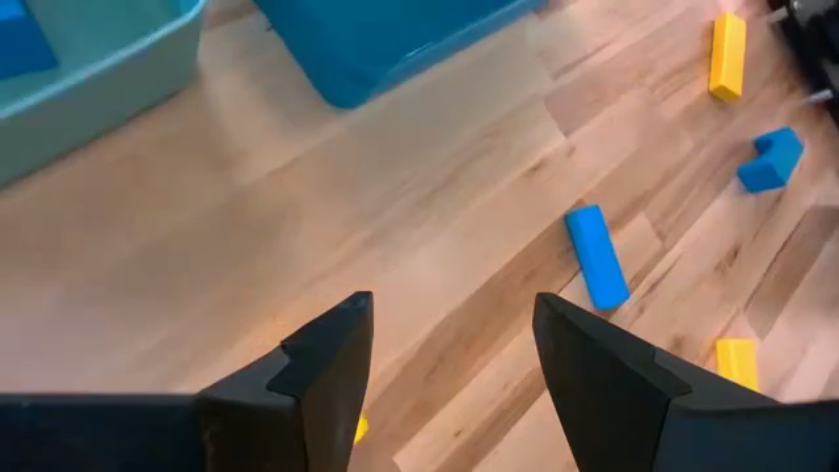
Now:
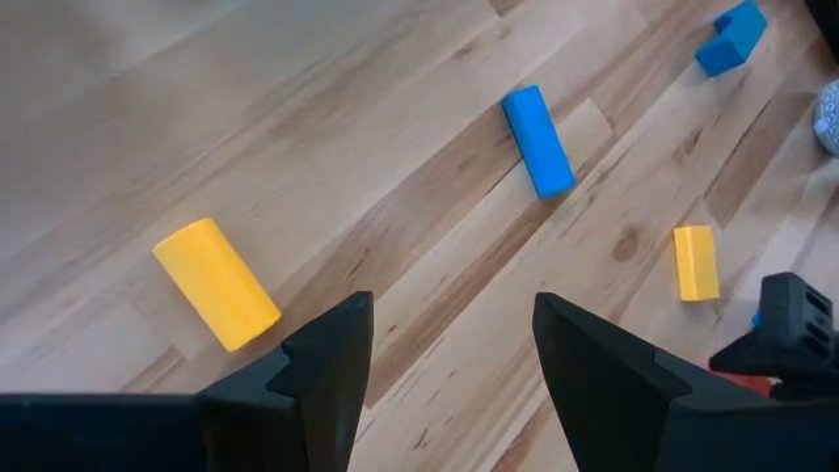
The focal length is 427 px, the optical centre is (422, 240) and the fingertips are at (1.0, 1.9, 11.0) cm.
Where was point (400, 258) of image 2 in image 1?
[468, 366]
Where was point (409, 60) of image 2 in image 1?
[487, 178]
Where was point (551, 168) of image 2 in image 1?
[606, 281]
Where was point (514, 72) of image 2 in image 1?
[577, 188]
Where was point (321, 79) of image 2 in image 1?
[411, 194]
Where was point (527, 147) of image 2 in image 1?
[586, 260]
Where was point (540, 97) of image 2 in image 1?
[600, 215]
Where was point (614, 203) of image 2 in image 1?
[662, 314]
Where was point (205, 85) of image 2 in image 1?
[313, 199]
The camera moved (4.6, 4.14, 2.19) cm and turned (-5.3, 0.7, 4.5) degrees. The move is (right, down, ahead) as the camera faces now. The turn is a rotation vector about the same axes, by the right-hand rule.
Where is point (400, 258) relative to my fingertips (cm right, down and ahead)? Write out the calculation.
Match in image 1: (468, 366)
Lens distortion: small
With the camera's turn undone = (468, 366) rotated by (5.3, -0.7, -4.5) degrees = (470, 320)
Disparity in x = 470 - 400 = 70 px
Pixels from centre = 470 - 422 = 48 px
Depth = (focal length * move right - pixels from centre * move ahead) / disparity = (427 * 4.6 - 48 * 2.19) / 70 = (1964.2 - 105.12) / 70 = 1859.08 / 70 = 26.6 cm
Right of the camera = (x - centre x) * depth / focal length = (400 - 422) * 26.6 / 427 = -1.4 cm
Down from the camera = (y - centre y) * depth / focal length = (258 - 240) * 26.6 / 427 = 1.1 cm
From the fingertips = (right, down, depth) - fingertips = (-1.4, 1.1, 26.6) - (1.0, 1.9, 11.0) = (-2.4, -0.8, 15.6) cm
Would the fingertips close on that exact spot? no
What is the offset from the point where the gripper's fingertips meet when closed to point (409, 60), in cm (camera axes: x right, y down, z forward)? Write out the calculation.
Match in image 1: (487, 178)
Lens distortion: small
With the camera's turn undone = (487, 178) rotated by (5.3, -0.7, -4.5) degrees = (476, 132)
Disparity in y = 132 - 60 = 72 px
Pixels from centre = 132 - 240 = -108 px
Depth = (focal length * move down - pixels from centre * move ahead) / disparity = (427 * 4.14 - (-108) * 2.19) / 72 = (1767.78 - (-236.52)) / 72 = 2004.3 / 72 = 27.8 cm
Right of the camera = (x - centre x) * depth / focal length = (409 - 422) * 27.8 / 427 = -0.8 cm
Down from the camera = (y - centre y) * depth / focal length = (60 - 240) * 27.8 / 427 = -11.7 cm
From the fingertips = (right, down, depth) - fingertips = (-0.8, -11.7, 27.8) - (1.0, 1.9, 11.0) = (-1.8, -13.6, 16.8) cm
Would the fingertips close on that exact spot? no
